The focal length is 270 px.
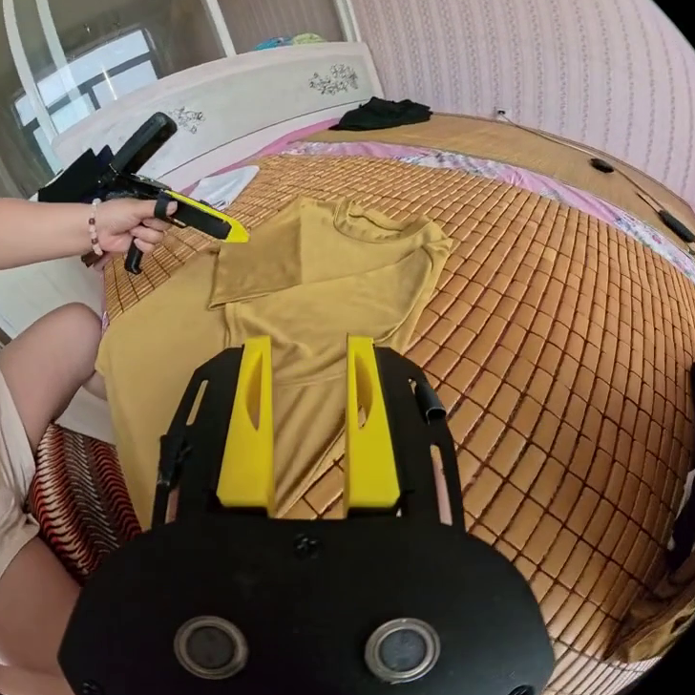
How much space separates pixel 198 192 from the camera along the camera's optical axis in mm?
782

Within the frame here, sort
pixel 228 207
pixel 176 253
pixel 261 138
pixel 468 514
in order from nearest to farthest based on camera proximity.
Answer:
pixel 468 514 → pixel 176 253 → pixel 228 207 → pixel 261 138

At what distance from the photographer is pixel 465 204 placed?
0.492m

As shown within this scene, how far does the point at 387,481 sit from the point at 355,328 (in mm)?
272

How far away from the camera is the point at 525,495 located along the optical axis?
7.51 inches

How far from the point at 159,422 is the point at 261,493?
1.011ft

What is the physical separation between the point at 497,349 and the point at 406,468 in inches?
10.58

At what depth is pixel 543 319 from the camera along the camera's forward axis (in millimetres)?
298

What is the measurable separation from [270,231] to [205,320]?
0.261 metres

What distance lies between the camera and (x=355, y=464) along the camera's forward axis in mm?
68

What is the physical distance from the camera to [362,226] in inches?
18.93

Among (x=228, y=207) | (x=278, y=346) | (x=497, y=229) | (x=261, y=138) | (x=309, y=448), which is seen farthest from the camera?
(x=261, y=138)

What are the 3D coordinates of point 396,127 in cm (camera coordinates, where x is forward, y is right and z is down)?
(109.9, 29.4, -112.1)

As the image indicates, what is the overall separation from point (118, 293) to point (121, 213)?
16.01 inches

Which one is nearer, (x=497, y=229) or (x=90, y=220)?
(x=90, y=220)

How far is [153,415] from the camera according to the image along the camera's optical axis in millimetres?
282

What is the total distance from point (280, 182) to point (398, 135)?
665mm

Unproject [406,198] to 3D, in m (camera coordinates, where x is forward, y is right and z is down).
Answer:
(0.542, 0.140, -0.330)

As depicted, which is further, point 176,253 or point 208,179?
point 208,179

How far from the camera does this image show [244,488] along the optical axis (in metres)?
0.059

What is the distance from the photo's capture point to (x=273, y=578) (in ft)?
0.126

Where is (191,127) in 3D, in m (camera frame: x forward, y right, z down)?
(0.857, -0.703, -1.047)

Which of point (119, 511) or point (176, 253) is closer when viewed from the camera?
point (119, 511)
